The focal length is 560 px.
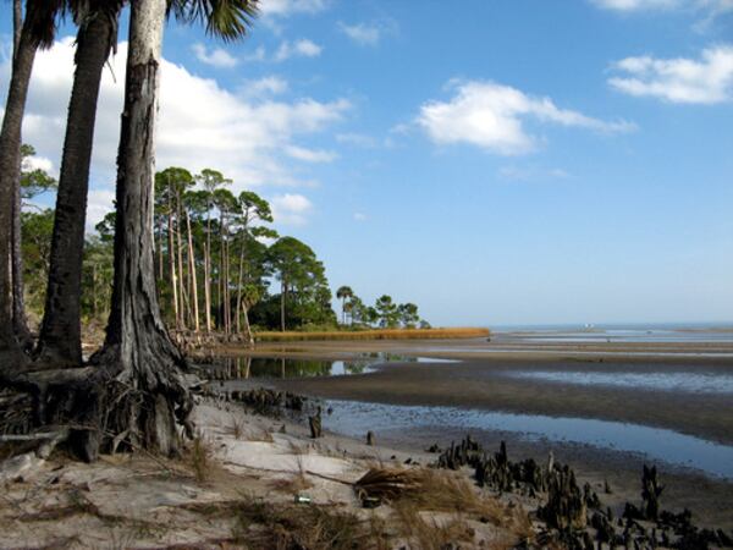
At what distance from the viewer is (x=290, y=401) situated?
617 inches

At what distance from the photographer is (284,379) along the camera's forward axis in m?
22.9

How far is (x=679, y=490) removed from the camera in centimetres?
757

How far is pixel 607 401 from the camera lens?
50.8 ft

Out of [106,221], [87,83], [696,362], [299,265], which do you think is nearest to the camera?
[87,83]

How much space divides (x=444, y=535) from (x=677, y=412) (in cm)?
1121

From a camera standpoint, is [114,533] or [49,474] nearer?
[114,533]

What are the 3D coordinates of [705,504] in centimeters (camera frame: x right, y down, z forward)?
(426, 288, 702)

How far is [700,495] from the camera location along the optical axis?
24.1 ft

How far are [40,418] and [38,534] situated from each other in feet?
7.65

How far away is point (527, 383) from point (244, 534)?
16.7 meters

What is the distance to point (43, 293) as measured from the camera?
1259 inches

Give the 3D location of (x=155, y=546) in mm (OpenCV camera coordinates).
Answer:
(-1586, 2046, 4203)

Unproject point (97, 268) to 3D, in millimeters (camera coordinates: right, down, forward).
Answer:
(-21017, -524, 43562)

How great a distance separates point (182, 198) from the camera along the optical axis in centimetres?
4400

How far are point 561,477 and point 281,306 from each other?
202 feet

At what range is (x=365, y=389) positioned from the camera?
64.3 ft

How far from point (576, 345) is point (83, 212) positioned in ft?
140

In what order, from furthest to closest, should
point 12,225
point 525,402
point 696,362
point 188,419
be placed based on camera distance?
point 696,362 → point 525,402 → point 12,225 → point 188,419

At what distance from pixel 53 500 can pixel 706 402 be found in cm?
1528

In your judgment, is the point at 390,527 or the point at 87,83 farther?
the point at 87,83

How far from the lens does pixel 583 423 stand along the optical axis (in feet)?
41.8

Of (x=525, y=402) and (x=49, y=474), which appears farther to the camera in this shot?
(x=525, y=402)
